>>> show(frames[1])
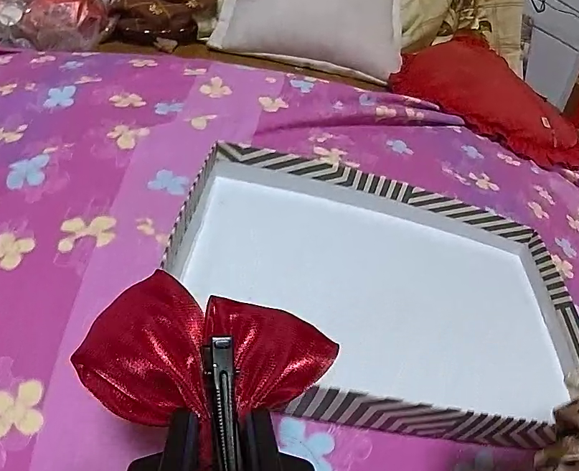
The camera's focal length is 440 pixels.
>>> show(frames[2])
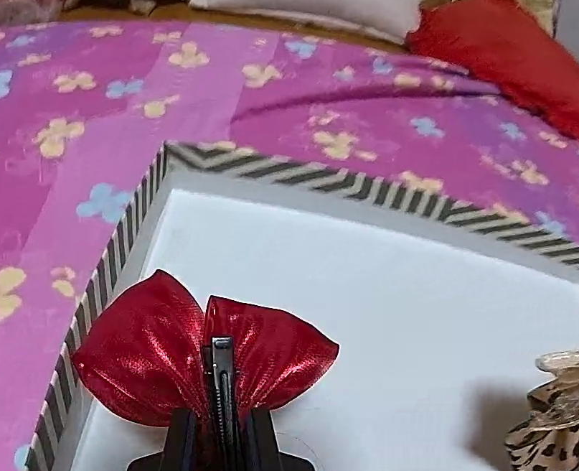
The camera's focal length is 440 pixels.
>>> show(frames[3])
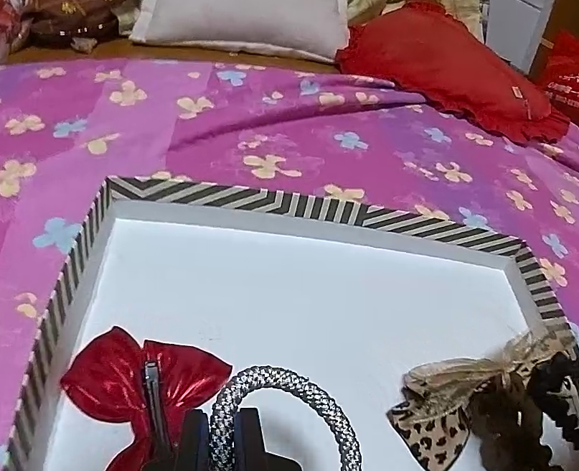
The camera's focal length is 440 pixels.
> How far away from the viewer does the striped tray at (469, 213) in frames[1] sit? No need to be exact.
It's 40 centimeters away.
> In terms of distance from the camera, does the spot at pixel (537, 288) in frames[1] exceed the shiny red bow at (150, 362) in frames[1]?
yes
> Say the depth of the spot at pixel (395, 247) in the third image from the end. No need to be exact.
Estimated at 37 centimeters.
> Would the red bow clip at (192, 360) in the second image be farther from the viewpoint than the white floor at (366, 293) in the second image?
no
